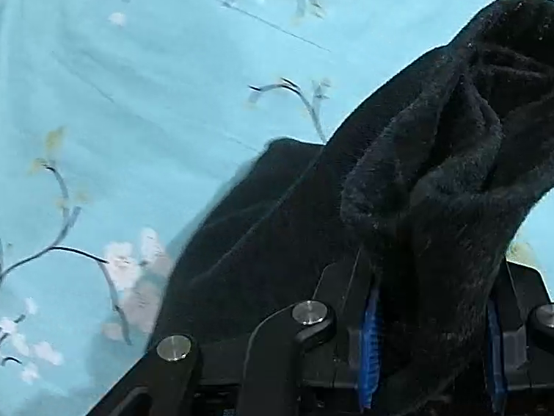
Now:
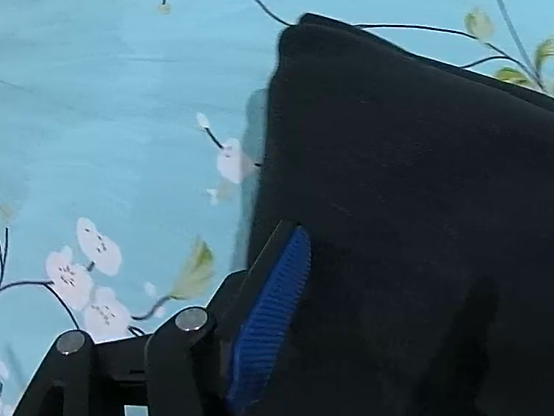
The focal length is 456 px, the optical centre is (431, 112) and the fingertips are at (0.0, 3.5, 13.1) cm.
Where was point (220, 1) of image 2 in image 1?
[293, 118]
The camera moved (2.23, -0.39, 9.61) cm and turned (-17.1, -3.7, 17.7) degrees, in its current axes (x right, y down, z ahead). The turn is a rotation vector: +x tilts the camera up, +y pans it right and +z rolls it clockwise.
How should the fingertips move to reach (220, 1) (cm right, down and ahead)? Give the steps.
Same point in image 1: (293, 118)
Lens distortion: too large to triangulate
Depth by eye: about 21.0 cm
Right of the camera: about -10.8 cm
Down from the camera: about -5.7 cm
Offset = (right, down, depth) - fingertips = (-10.8, -5.7, 21.0) - (0.0, 3.5, 13.1) = (-10.8, -9.2, 7.9) cm
Would the fingertips close on that exact spot? no
